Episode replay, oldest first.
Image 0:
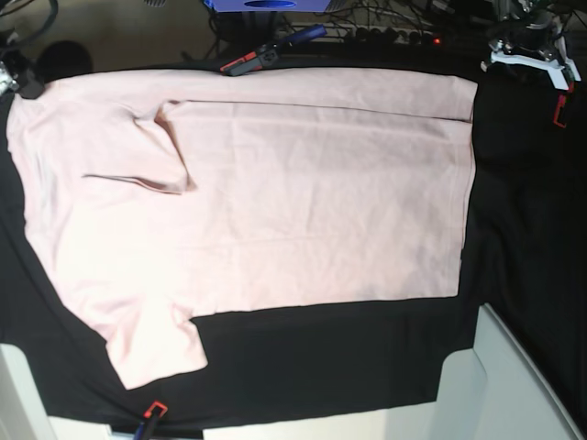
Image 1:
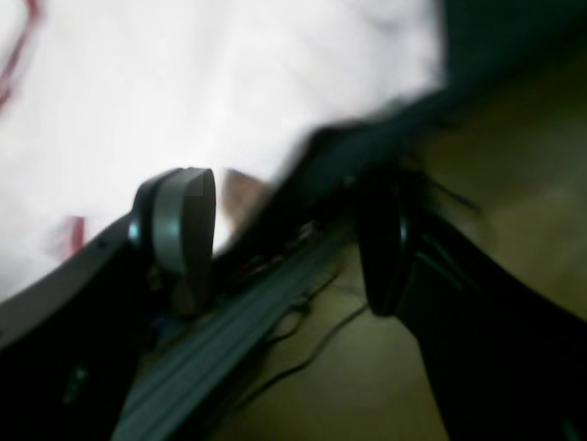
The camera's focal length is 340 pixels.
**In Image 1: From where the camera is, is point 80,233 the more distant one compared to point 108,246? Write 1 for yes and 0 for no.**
1

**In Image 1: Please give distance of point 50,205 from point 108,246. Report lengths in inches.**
10in

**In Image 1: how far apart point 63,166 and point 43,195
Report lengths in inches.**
2in

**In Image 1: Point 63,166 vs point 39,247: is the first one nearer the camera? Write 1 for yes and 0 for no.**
1

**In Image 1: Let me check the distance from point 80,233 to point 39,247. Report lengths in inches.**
4in

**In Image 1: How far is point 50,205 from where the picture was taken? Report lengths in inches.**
10in

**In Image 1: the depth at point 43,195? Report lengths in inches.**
10in

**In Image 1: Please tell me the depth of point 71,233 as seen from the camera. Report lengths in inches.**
10in

